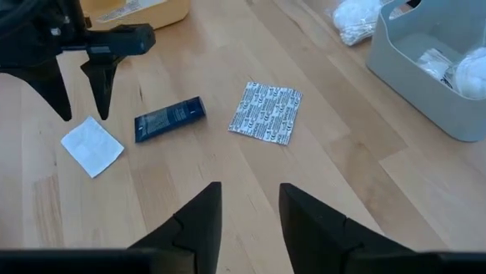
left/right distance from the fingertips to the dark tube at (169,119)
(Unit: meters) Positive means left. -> +0.09
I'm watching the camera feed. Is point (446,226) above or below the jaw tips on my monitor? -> below
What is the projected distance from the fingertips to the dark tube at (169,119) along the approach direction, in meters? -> 0.26
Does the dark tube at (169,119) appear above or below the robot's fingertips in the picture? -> above
